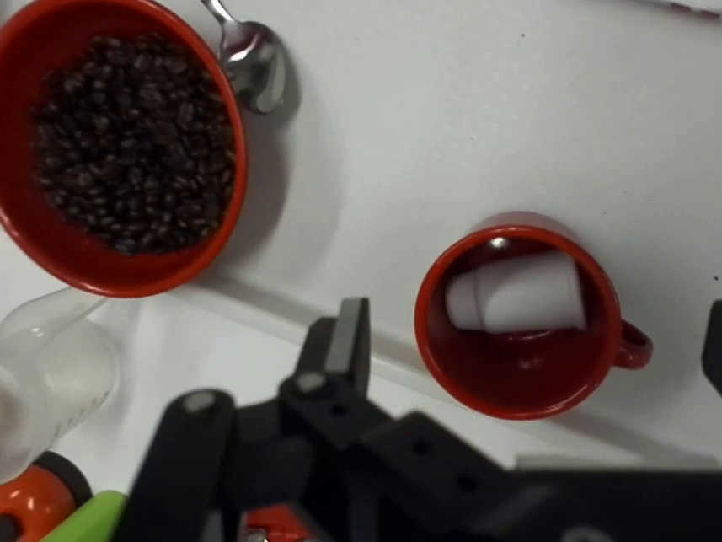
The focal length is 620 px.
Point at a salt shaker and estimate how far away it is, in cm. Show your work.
Pixel: (526, 293)
Opposite edges: (445, 297), (581, 289)
Size in the image = sqrt((581 - 445)^2 + (297 - 289)^2) = 136 px
True size ≈ 7.1 cm
Distance = focal length * true size / size in the image = 620 * 7.1 / 136 = 32.4 cm
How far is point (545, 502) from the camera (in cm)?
8.0
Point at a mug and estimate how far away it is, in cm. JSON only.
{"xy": [528, 377], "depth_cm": 33.2}
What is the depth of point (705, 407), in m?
0.35
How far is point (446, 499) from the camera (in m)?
0.08
